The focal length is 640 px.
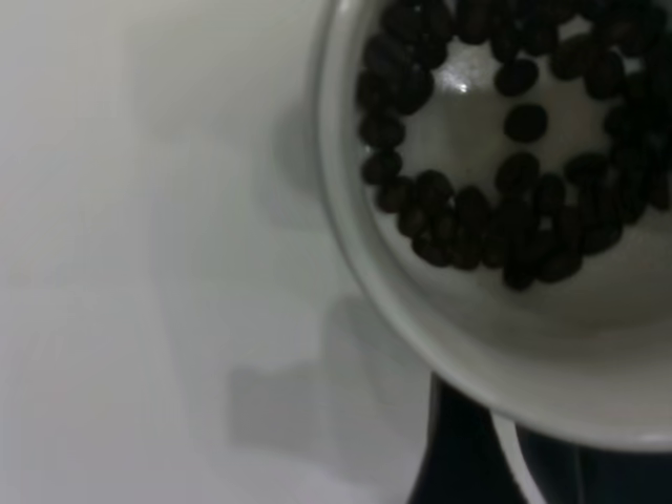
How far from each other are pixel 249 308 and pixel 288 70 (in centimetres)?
7.0

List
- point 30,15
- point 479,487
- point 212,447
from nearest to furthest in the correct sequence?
point 479,487
point 30,15
point 212,447

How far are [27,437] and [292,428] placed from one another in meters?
0.087

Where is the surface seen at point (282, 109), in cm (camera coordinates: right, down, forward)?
(-1.7, -4.3, 18.3)

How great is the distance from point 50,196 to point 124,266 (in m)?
0.030

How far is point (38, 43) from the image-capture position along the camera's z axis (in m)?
0.186

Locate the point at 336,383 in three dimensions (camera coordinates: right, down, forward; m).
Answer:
(-0.002, 0.038, 0.197)

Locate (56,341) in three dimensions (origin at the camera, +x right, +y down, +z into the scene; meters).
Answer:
(-0.091, 0.026, 0.205)

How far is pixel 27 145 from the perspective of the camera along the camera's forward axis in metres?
0.192

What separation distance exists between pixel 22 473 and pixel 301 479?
3.67 inches

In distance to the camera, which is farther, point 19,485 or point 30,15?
point 19,485

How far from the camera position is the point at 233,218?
19.0 cm

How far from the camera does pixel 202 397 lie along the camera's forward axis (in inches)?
7.95

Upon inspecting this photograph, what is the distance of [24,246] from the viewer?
197 mm

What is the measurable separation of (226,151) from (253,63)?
2.6cm

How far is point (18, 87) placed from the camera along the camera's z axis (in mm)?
188

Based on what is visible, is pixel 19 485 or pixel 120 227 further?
pixel 19 485

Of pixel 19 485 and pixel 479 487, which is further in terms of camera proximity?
pixel 19 485

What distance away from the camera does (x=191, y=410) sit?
20.3 cm

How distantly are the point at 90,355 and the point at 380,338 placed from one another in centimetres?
9.2

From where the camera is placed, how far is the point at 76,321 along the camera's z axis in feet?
0.667

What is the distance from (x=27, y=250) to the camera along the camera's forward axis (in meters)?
0.199

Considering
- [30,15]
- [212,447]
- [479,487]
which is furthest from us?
[212,447]
